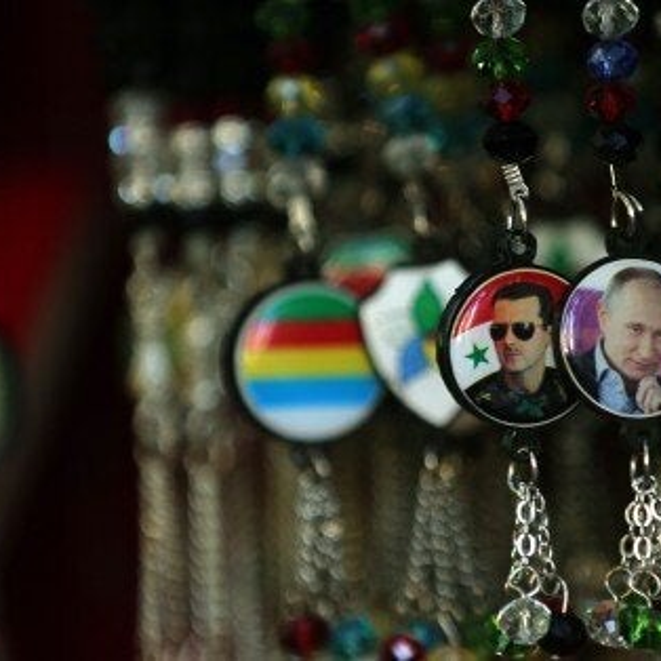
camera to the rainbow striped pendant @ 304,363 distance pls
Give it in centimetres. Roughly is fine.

47cm

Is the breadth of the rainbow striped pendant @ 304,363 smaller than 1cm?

no

